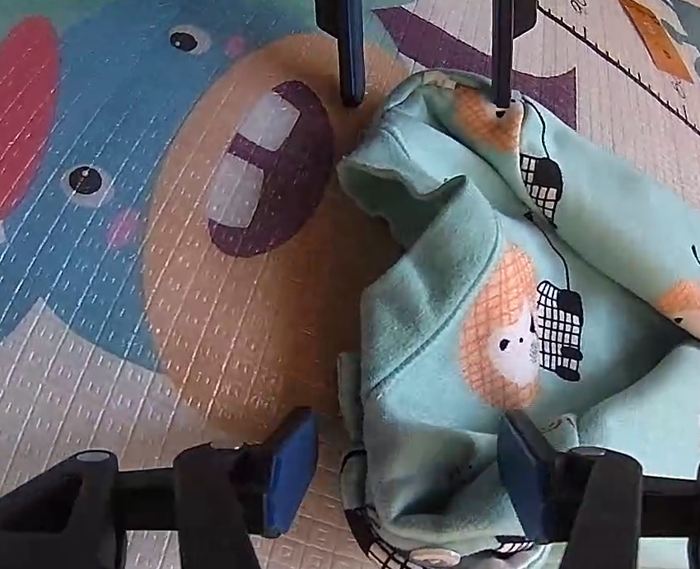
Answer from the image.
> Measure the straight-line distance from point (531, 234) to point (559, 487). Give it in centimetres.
14.8 cm.
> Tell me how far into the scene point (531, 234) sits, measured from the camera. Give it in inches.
9.0 in.
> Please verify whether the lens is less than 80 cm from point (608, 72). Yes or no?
Yes.
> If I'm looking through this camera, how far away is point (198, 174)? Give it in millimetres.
190 mm.
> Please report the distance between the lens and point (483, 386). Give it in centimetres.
16.7 cm.
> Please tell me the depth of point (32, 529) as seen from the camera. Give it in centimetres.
7.2 cm.
